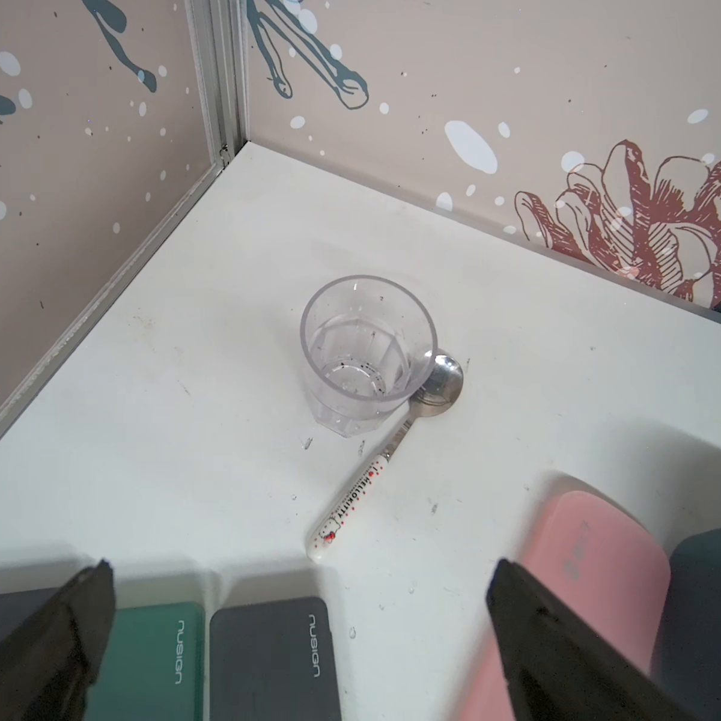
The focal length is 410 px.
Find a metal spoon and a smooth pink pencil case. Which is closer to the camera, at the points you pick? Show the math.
Metal spoon: at (439, 392), depth ≈ 30.7 cm
Smooth pink pencil case: at (592, 554), depth ≈ 26.1 cm
Depths: 26.1 < 30.7
Closer to the camera: smooth pink pencil case
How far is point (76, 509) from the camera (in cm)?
27.6
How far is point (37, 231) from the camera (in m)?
0.325
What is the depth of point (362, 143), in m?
0.448
